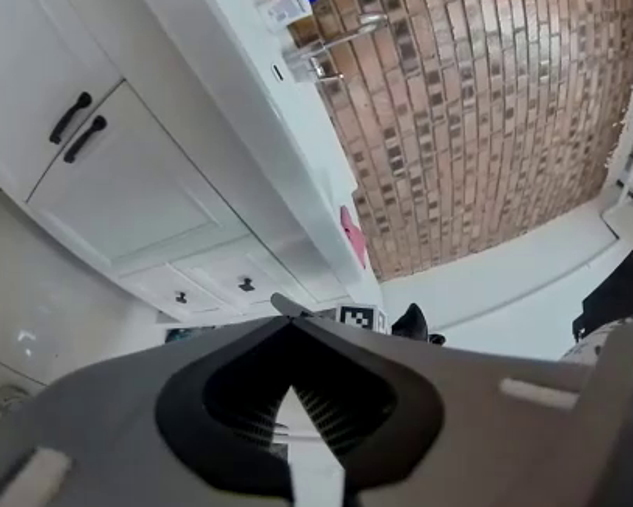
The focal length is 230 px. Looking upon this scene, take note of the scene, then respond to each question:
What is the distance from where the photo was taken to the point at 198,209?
1.165 ft

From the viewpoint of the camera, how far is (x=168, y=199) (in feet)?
1.094

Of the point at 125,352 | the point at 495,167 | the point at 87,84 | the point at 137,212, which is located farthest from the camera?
the point at 495,167

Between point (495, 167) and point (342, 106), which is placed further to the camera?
point (495, 167)

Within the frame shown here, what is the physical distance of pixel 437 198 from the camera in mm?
1055

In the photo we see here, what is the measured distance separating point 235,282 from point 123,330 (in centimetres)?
56.4

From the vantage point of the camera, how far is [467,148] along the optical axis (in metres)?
0.837

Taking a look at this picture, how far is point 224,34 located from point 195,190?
0.236 meters

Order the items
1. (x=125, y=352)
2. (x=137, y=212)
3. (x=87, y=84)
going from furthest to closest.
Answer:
(x=125, y=352) → (x=137, y=212) → (x=87, y=84)

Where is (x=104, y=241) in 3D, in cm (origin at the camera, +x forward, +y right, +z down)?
(41.4, -47.9, -0.4)

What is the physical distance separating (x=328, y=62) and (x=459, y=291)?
1498 mm

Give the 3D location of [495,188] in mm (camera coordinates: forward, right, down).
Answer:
(1037, 929, -287)

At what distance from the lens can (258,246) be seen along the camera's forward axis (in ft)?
1.450

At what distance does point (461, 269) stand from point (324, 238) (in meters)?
1.491

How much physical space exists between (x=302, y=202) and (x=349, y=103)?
0.572 meters

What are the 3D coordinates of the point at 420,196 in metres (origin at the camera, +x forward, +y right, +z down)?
(1.037, 0.492, -0.250)

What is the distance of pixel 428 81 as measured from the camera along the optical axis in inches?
24.24

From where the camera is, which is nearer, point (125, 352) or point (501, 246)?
point (125, 352)

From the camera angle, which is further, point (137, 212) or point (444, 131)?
point (444, 131)

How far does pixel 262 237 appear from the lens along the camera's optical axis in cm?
42.0

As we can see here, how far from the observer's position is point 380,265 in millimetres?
1483

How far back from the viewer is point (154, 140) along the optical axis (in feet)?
0.808

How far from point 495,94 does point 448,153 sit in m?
0.299
